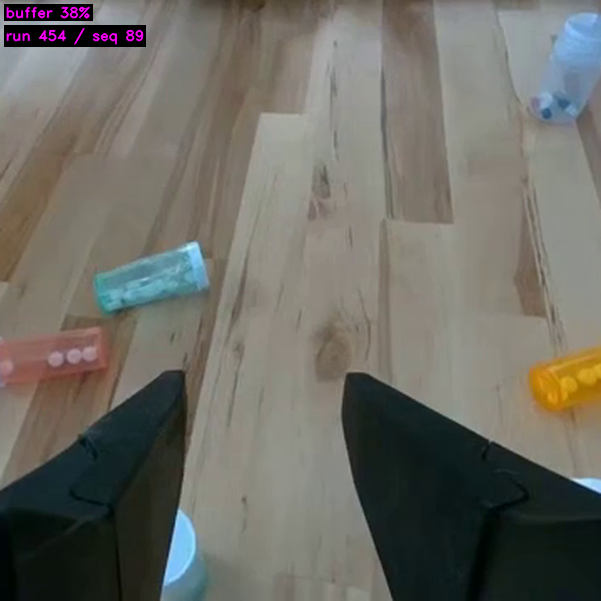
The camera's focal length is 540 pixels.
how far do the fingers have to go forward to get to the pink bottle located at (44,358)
Roughly 16.0 centimetres.
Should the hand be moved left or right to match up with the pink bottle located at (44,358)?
Left, I think.
